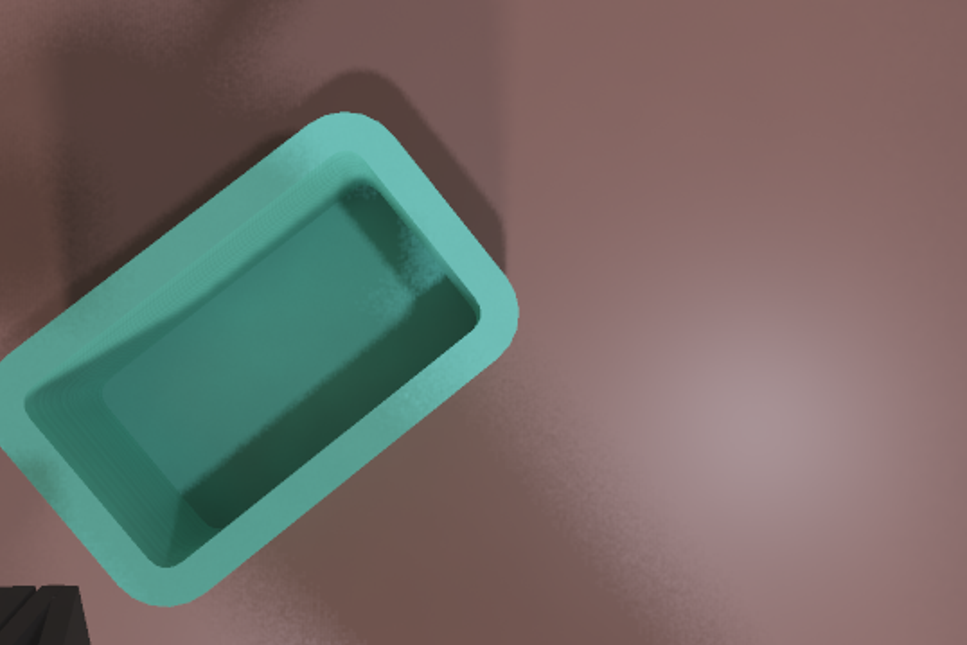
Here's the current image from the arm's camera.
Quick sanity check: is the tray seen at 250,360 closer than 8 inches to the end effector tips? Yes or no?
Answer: Yes
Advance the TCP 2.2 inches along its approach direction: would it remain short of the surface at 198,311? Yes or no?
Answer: Yes
